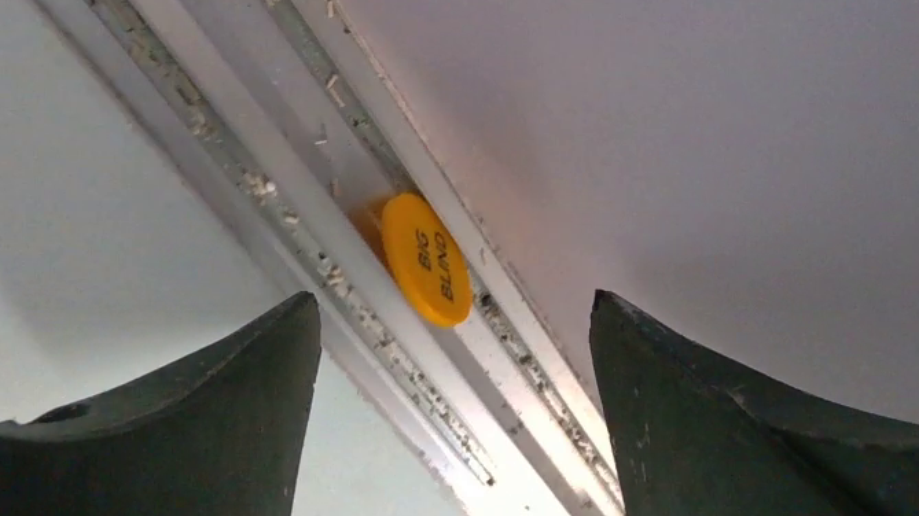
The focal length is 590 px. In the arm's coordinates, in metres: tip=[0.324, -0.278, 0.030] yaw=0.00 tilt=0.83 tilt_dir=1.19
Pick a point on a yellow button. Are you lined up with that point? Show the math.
Yellow button: at (423, 257)
Going straight down, the gripper lands at: (407, 276)
Offset right in the picture ≈ 0.010 m
Offset up in the picture ≈ 0.003 m
Picture right, in the arm's axes = (cos(yaw), sin(yaw)) = (cos(0.00), sin(0.00)) = (1.000, 0.000)
Picture up, in the arm's axes = (-sin(yaw), cos(yaw)) = (0.000, 1.000)
Move = offset right × picture right + offset up × picture up = 0.010 × (1.000, 0.000) + 0.003 × (0.000, 1.000) = (0.010, 0.003) m
New position = tip + move = (0.324, -0.278) + (0.010, 0.003) = (0.334, -0.275) m
Distance to move = √(0.010² + 0.003²) = 0.010 m
Lined up (within 0.02 m)? 0.010 < 0.02, so yes
